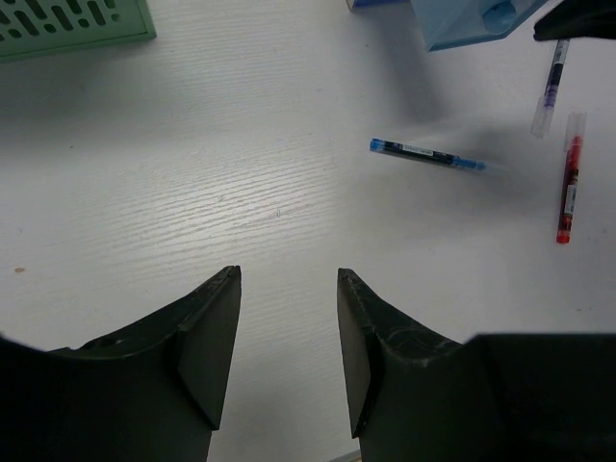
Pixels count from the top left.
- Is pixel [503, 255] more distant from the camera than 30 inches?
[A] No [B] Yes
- [A]
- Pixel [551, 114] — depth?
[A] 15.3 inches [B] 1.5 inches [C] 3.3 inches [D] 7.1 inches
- [A]
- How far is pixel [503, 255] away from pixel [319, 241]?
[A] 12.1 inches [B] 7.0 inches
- [B]
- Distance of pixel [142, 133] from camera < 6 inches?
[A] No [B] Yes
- [A]
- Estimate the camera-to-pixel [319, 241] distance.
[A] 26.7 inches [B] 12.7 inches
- [B]
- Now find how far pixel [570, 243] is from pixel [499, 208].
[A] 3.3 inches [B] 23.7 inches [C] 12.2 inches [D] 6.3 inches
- [A]
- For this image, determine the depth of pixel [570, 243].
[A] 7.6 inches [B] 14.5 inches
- [B]
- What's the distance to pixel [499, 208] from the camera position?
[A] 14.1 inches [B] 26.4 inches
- [A]
